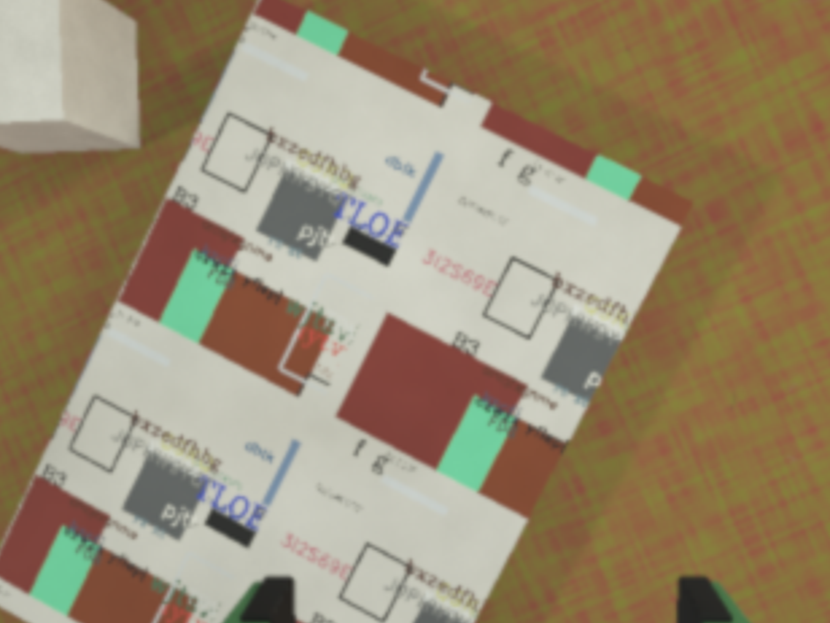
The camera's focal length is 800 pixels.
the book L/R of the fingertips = left
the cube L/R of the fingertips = left
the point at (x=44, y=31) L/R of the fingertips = left
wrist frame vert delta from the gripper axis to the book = up by 3 centimetres
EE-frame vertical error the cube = up by 13 centimetres
